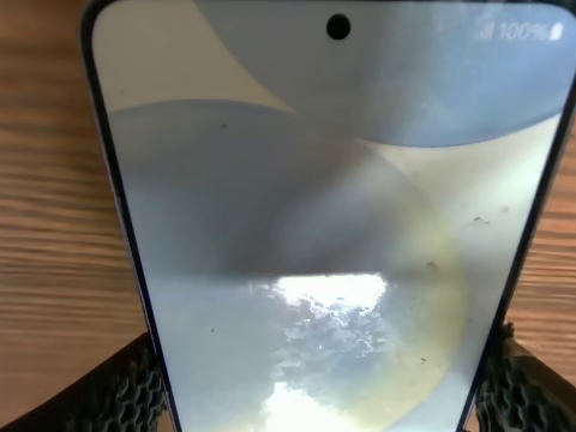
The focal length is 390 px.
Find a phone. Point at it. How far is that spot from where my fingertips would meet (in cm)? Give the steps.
Where the fingertips would meet: at (303, 354), depth ≈ 9.5 cm
Phone: at (330, 180), depth ≈ 6.7 cm
Forward = object depth − fingertip depth = 6.7 − 9.5 = -2.8 cm
Right of the fingertips ≈ 0.5 cm
Down from the fingertips ≈ -4.0 cm
Straight-line distance = √(forward² + right² + down²) = √((-2.8)² + 0.5² + (-4.0)²) = 4.9 cm
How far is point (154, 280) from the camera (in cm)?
7.8
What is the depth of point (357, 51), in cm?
5.8
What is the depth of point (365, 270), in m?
0.07
